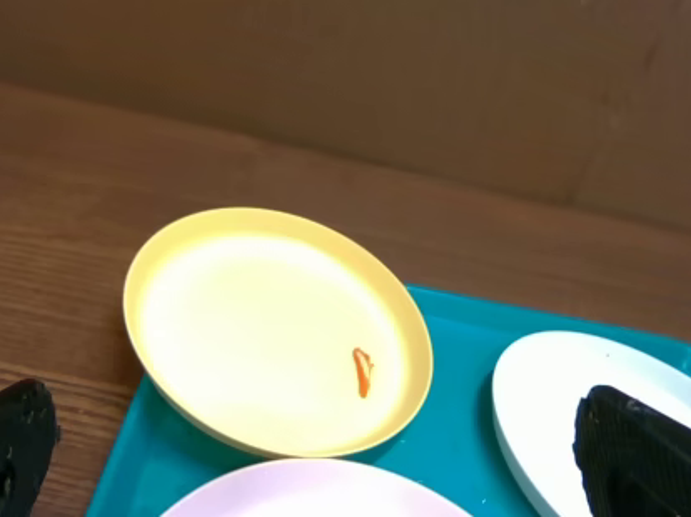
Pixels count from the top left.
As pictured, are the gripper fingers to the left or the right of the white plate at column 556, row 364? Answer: left
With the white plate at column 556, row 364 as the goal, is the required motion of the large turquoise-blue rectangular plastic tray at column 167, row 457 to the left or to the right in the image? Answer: right
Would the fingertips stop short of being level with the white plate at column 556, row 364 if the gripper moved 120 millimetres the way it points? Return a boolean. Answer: true
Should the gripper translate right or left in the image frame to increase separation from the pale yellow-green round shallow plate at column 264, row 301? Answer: right
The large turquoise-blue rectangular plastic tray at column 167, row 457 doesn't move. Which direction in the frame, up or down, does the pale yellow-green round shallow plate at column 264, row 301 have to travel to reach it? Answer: down
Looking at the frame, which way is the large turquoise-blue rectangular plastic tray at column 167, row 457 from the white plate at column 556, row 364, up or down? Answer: down
